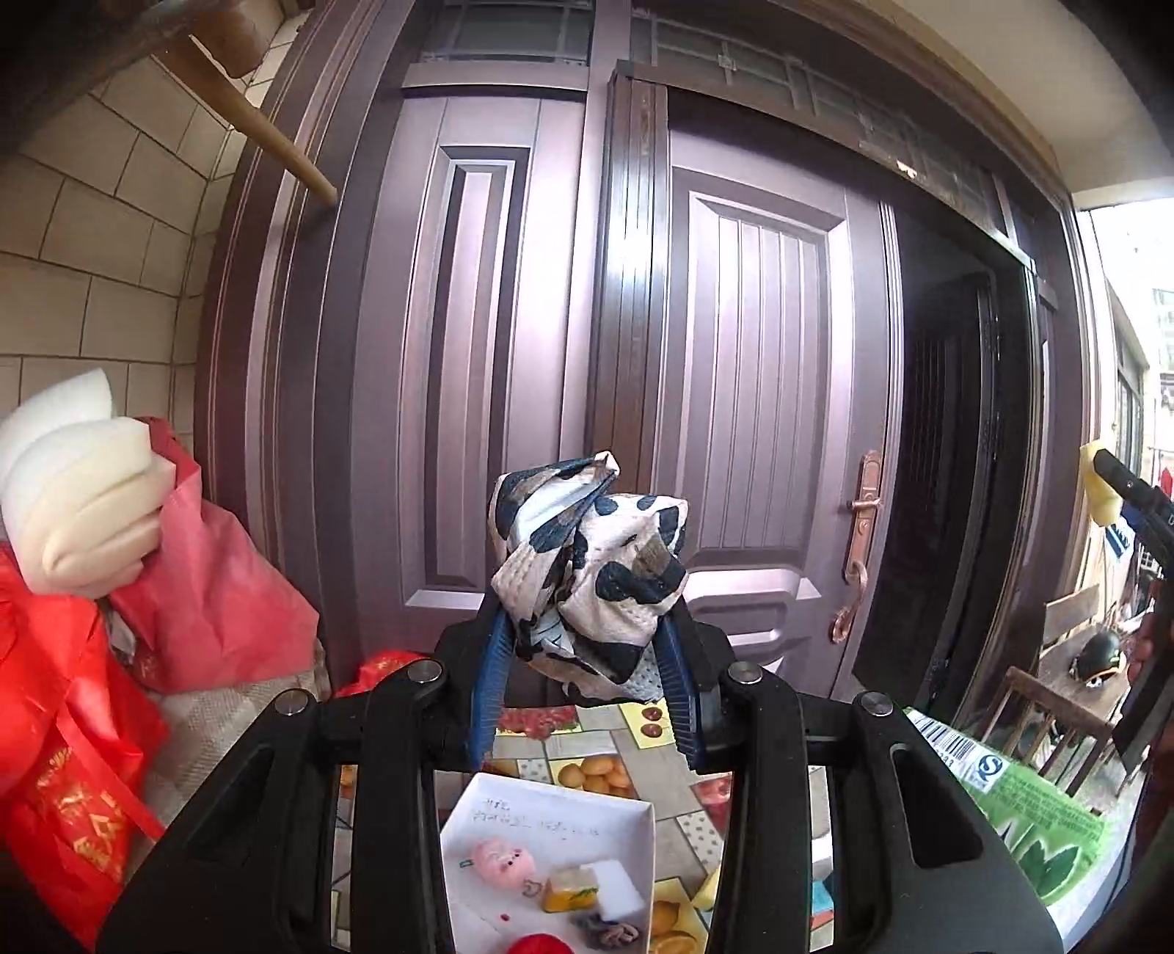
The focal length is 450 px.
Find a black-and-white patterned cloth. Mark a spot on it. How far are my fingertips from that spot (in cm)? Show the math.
Where the fingertips would meet: at (580, 598), depth ≈ 13.1 cm
Black-and-white patterned cloth: at (588, 574), depth ≈ 10.2 cm
Forward = object depth - fingertip depth = 10.2 - 13.1 = -2.9 cm
Right of the fingertips ≈ 0.2 cm
Down from the fingertips ≈ -1.3 cm
Total distance = sqrt(forward^2 + right^2 + down^2) = sqrt((-2.9)^2 + 0.2^2 + (-1.3)^2) = 3.2 cm
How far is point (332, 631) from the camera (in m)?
0.765
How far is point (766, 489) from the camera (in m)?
1.022
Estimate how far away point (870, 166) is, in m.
0.818
